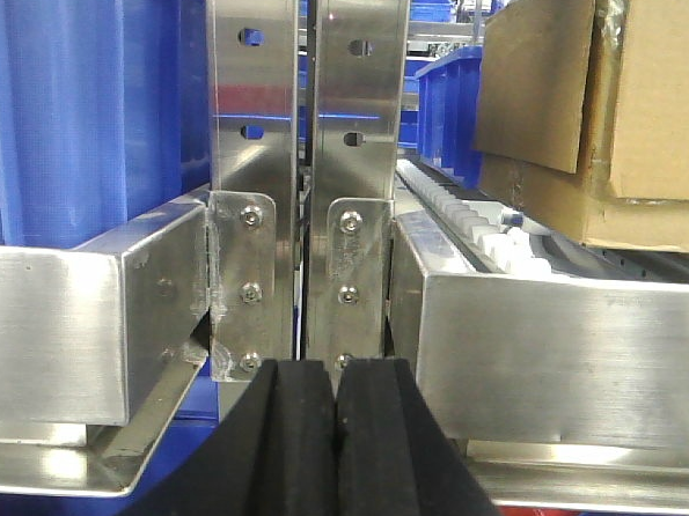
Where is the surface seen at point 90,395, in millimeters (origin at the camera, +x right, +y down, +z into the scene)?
(-94, 51, 212)

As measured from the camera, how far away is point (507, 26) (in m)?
0.56

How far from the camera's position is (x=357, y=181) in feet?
0.97

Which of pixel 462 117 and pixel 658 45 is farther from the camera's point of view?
pixel 462 117

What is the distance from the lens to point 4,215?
0.23 metres

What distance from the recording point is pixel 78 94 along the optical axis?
0.24 m

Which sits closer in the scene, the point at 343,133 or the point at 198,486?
the point at 198,486

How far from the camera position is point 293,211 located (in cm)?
31.8

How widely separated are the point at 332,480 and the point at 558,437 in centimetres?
16.6

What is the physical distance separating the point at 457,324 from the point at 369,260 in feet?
0.39

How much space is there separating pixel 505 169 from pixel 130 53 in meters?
0.39

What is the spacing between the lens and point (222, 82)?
0.904 feet

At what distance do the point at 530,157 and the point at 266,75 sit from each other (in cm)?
24.7

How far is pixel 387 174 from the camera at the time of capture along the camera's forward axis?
0.31 meters

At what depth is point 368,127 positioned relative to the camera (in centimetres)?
29.9

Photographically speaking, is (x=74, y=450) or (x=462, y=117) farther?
(x=462, y=117)

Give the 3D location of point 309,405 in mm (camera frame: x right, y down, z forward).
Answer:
(-6, 24, 95)

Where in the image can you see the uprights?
(308, 156)
